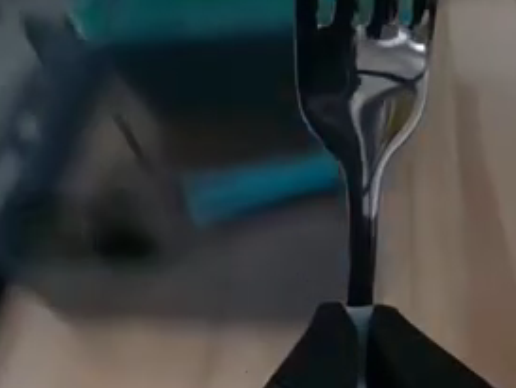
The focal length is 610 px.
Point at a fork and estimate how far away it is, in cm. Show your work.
Pixel: (360, 55)
Opposite edges: (298, 88), (424, 99)
Apparent size = √((424 − 298)² + (99 − 88)²) = 126 px
Physical size ≈ 2.1 cm
Distance from the camera = focal length × physical size / apparent size = 610 × 2.1 / 126 = 10.2 cm
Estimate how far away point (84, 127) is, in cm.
39.2
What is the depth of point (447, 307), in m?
0.280
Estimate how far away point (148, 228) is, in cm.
32.6
